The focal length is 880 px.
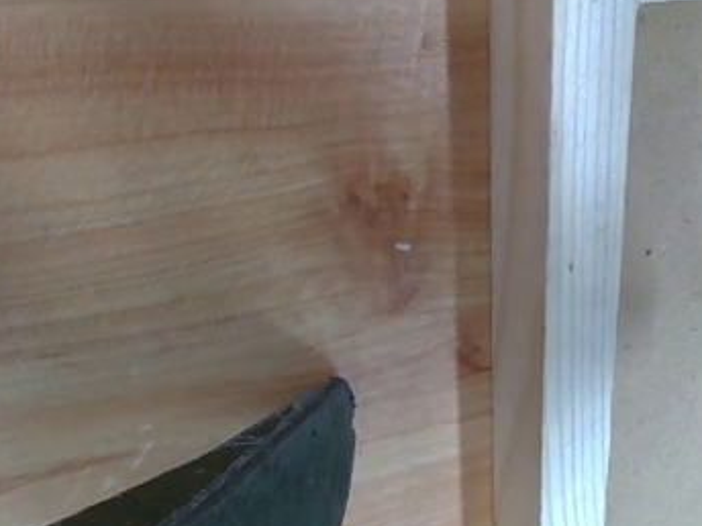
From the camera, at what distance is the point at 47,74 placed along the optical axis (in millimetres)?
124

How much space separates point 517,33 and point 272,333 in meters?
0.061

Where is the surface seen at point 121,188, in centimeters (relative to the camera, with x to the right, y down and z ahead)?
(-3.0, -1.0, 13.3)

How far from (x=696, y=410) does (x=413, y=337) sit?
0.068m

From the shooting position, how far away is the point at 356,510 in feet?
0.549

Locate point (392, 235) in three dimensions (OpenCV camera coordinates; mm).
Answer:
(7, -4, 147)

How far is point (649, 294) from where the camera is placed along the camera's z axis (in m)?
0.160

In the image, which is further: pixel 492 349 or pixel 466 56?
pixel 492 349

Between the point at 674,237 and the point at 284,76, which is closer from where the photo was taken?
the point at 284,76

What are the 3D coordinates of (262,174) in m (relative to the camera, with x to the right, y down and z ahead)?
(-0.012, -0.013, 0.137)

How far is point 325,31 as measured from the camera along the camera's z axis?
0.430 ft

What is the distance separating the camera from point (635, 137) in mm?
146

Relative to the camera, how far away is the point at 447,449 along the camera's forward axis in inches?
6.63

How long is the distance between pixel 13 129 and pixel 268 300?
0.042m

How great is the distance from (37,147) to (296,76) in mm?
35

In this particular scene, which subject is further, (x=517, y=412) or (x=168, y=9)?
(x=517, y=412)

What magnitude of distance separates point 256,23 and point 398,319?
5.4 centimetres

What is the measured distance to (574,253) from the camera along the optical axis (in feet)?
0.438

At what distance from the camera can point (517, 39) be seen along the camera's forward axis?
129 mm

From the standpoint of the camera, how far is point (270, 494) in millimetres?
110
